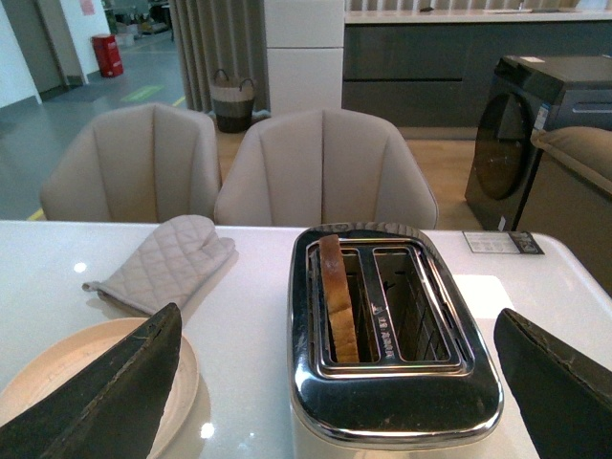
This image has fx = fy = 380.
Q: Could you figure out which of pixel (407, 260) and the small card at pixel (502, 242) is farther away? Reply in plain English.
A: The small card at pixel (502, 242), I'd say.
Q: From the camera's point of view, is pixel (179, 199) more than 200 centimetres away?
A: no
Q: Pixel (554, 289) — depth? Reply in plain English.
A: Roughly 63.2 centimetres.
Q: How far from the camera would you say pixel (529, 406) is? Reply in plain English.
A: I'd say 8.7 centimetres.
